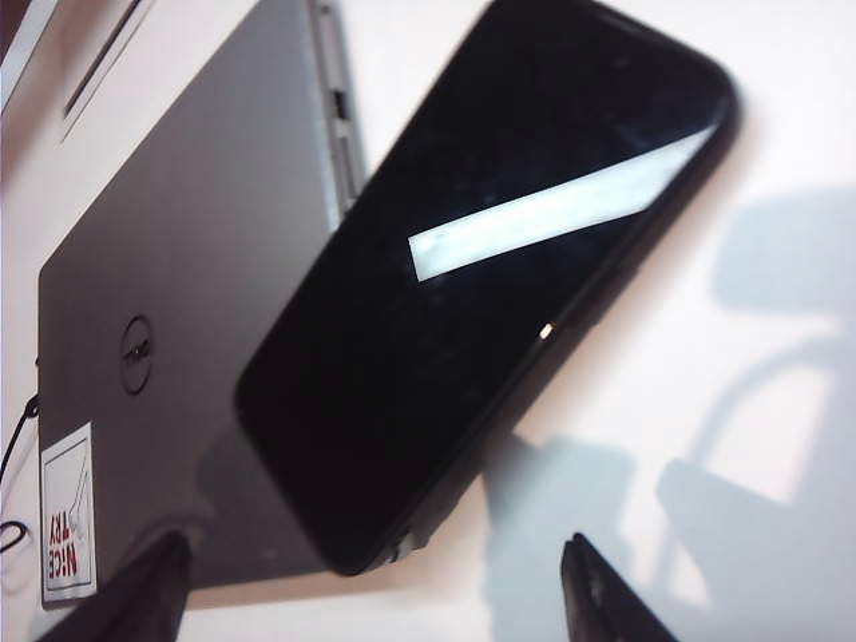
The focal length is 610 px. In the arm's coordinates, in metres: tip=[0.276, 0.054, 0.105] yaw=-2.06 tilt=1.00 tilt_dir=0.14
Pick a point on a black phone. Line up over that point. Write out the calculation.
Black phone: at (569, 127)
Spot straight below the gripper: (611, 517)
Gap right in the picture ≈ 0.000 m
Gap up in the picture ≈ 0.098 m
Picture right, in the arm's axes = (cos(yaw), sin(yaw)) = (cos(-2.06), sin(-2.06)) = (-0.470, -0.883)
Picture up, in the arm's axes = (-sin(yaw), cos(yaw)) = (0.883, -0.470)
Move = gap right × picture right + gap up × picture up = 0.000 × (-0.470, -0.883) + 0.098 × (0.883, -0.470) = (0.087, -0.046) m
Target = tip + move = (0.276, 0.054) + (0.087, -0.046) = (0.363, 0.008) m
Length of the move = √(0.087² + (-0.046)²) = 0.098 m
Already lined up (within 0.02 m)? 0.098 ≥ 0.02, so no
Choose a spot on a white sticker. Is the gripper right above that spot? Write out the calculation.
White sticker: at (70, 574)
Spot straight below the gripper: (611, 517)
Gap right in the picture ≈ -0.328 m
Gap up in the picture ≈ -0.063 m
Picture right, in the arm's axes = (cos(yaw), sin(yaw)) = (cos(-2.06), sin(-2.06)) = (-0.470, -0.883)
Picture up, in the arm's axes = (-sin(yaw), cos(yaw)) = (0.883, -0.470)
Move = gap right × picture right + gap up × picture up = -0.328 × (-0.470, -0.883) + (-0.063) × (0.883, -0.470) = (0.099, 0.319) m
Target = tip + move = (0.276, 0.054) + (0.099, 0.319) = (0.375, 0.373) m
Length of the move = √(0.099² + 0.319²) = 0.334 m
Lined up (within 0.02 m)? 0.334 ≥ 0.02, so no
